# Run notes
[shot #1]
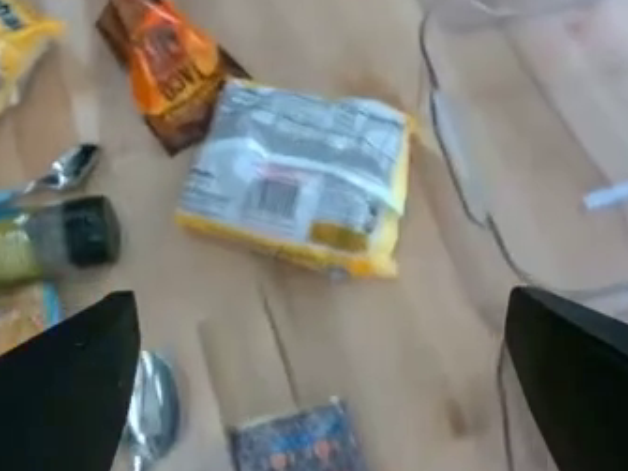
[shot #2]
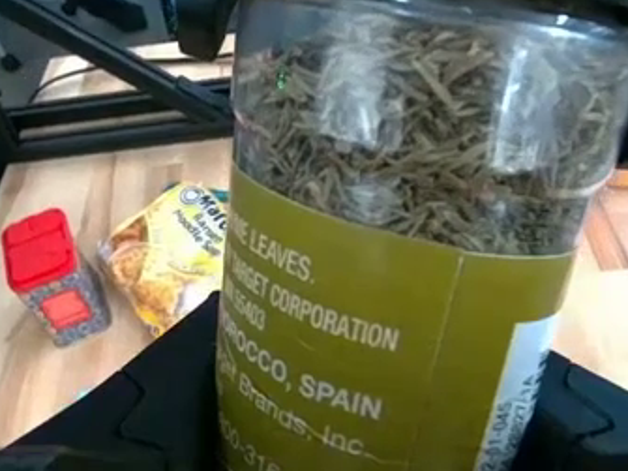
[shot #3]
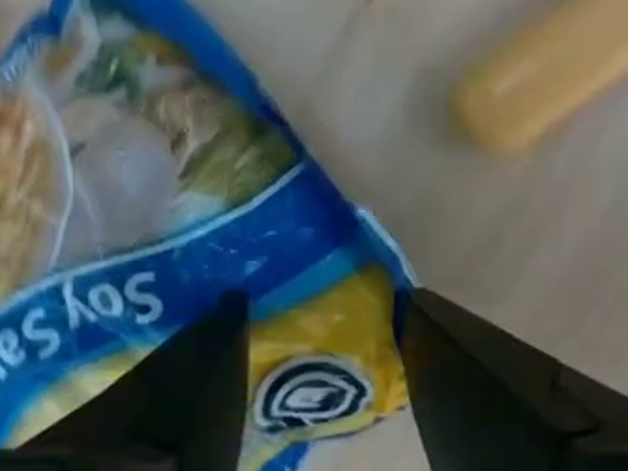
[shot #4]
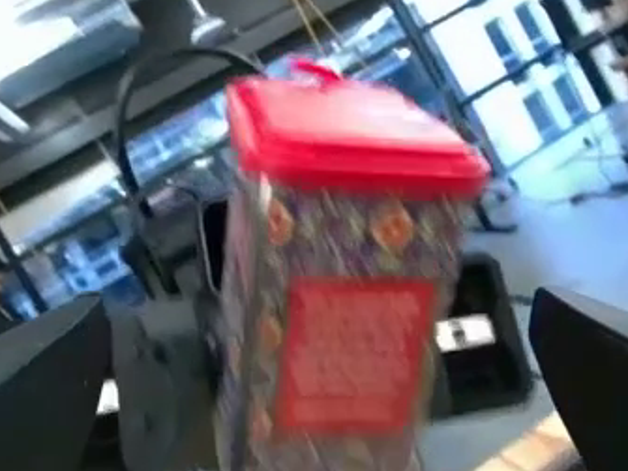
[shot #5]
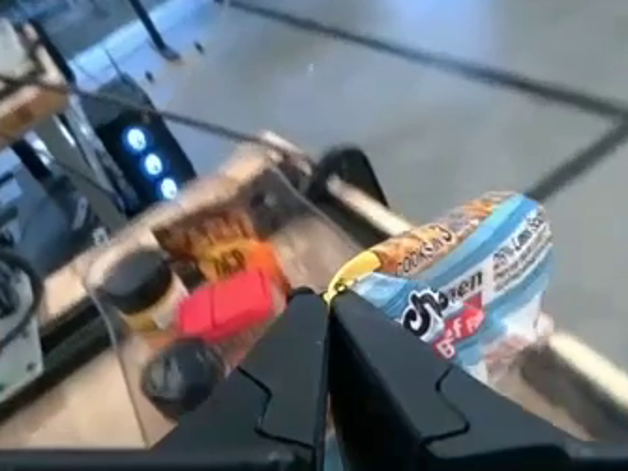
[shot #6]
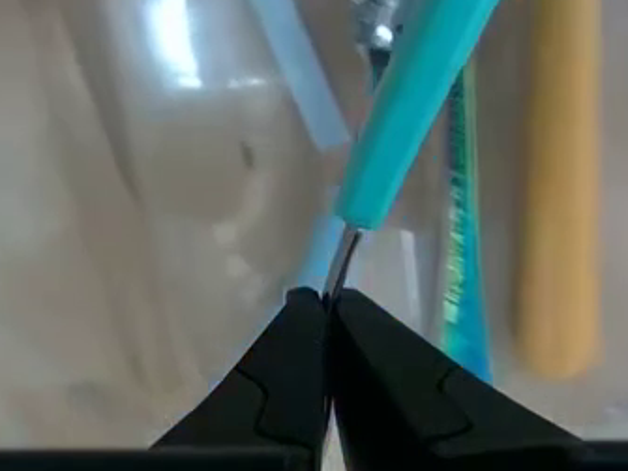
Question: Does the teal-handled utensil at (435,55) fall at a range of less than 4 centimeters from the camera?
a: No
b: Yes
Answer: a

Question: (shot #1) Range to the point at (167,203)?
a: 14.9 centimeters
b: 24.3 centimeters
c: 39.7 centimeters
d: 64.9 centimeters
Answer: c

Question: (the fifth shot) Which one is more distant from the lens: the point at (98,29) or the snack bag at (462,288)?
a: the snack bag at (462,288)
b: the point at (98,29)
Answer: b

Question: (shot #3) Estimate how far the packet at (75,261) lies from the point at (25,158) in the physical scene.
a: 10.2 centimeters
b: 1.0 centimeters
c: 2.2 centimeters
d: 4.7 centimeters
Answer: c

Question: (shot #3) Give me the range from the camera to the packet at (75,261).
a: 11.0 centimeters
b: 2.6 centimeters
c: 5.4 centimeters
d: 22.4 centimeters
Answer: a

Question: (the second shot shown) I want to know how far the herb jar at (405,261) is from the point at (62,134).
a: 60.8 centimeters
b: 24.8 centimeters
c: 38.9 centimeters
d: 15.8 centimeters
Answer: a

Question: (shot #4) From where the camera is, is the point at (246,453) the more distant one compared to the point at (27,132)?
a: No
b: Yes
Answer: a

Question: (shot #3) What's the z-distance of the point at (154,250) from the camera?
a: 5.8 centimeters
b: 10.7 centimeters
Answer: b

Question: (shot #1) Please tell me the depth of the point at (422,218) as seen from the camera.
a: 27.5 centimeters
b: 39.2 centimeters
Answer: b

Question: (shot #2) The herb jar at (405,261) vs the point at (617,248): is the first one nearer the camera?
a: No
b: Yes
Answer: b

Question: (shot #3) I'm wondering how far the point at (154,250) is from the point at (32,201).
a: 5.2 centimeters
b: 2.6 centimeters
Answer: b

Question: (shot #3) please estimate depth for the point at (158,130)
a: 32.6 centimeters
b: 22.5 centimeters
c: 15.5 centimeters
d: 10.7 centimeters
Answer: d

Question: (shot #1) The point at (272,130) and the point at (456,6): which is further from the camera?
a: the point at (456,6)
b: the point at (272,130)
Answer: a

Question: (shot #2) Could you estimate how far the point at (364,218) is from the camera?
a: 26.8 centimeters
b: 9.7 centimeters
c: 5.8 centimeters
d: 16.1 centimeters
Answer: c

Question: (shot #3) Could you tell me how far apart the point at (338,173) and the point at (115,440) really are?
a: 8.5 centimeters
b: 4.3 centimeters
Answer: a

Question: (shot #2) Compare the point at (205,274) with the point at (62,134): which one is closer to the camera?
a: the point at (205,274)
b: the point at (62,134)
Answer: a

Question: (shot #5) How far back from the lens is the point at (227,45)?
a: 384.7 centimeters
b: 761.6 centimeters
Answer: a

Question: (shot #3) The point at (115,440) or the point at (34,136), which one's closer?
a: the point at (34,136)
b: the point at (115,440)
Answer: b

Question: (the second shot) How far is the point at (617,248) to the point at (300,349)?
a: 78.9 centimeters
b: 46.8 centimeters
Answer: b

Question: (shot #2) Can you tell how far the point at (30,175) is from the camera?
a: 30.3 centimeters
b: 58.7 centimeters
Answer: b

